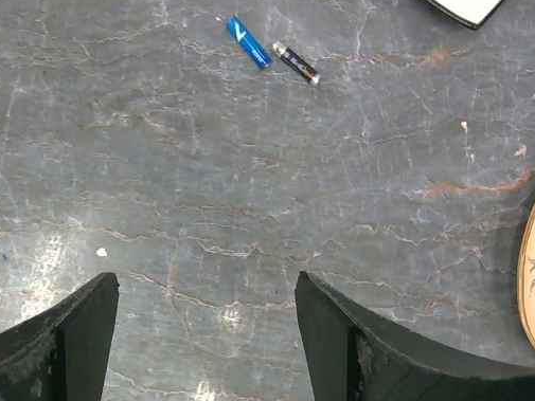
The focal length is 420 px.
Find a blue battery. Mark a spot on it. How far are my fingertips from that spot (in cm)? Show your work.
Where the fingertips would meet: pixel (204, 283), depth ≈ 14.9 cm
Blue battery: pixel (237, 30), depth ≈ 29.8 cm
Forward = object depth - fingertip depth = 29.8 - 14.9 = 14.9 cm
Right of the fingertips ≈ 2.2 cm
Down from the fingertips ≈ -16.4 cm
Total distance = sqrt(forward^2 + right^2 + down^2) = sqrt(14.9^2 + 2.2^2 + (-16.4)^2) = 22.3 cm
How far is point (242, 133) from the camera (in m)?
0.306
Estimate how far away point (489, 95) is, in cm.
31.2
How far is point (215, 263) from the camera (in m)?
0.304
